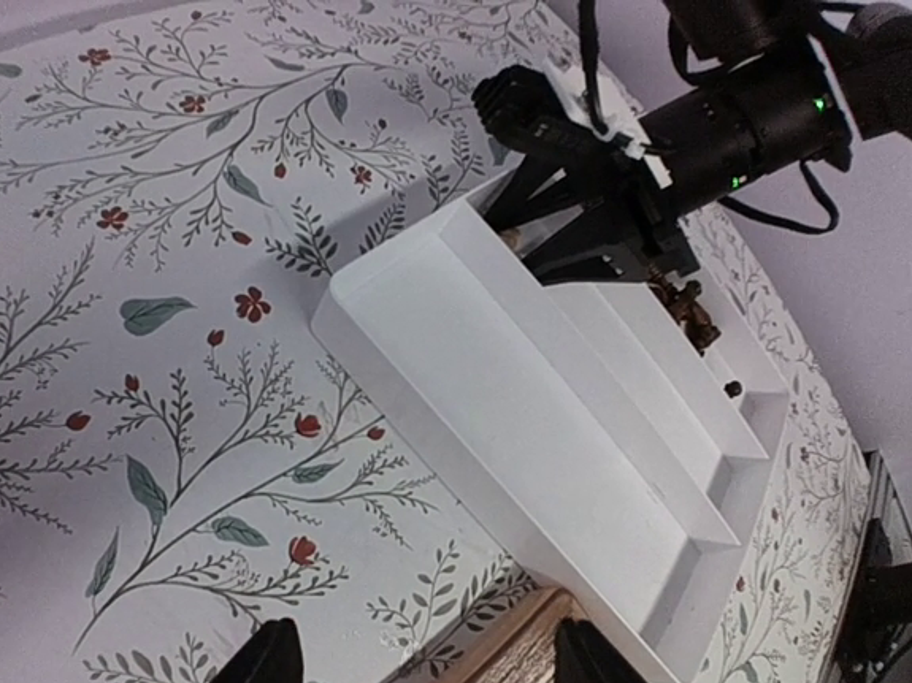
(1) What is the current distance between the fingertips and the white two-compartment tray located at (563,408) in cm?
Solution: ~21.4 cm
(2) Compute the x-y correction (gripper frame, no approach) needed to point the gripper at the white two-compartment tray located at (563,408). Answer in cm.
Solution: right 7.5 cm / down 5.6 cm
